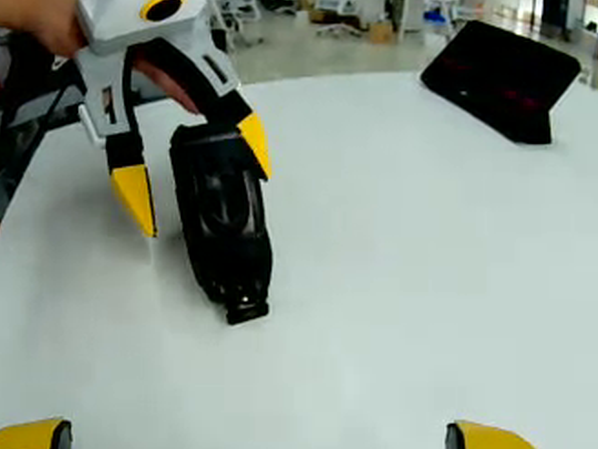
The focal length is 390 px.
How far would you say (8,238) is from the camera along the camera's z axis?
0.881ft

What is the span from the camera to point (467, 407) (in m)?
0.165

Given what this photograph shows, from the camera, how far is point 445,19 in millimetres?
3949

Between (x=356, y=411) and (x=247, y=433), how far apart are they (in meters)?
0.052

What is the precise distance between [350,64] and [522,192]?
3.125m

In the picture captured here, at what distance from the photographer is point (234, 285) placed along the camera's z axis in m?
0.207

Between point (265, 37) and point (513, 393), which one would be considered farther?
point (265, 37)

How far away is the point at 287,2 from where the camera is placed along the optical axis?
457.1 centimetres

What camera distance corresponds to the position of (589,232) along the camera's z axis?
27.5 centimetres

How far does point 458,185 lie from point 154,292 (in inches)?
10.42

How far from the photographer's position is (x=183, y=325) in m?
0.205

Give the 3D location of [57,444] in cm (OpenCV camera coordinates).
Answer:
(-6.4, 6.0, 7.7)

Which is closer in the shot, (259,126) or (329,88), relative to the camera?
(259,126)

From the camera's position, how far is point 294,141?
0.385m

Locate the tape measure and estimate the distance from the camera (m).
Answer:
(221, 214), 0.194 m

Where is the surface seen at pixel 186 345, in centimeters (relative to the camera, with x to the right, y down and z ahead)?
(-6.0, 6.6, 19.5)

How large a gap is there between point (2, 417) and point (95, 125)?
0.630 feet

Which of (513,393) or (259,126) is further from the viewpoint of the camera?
(259,126)
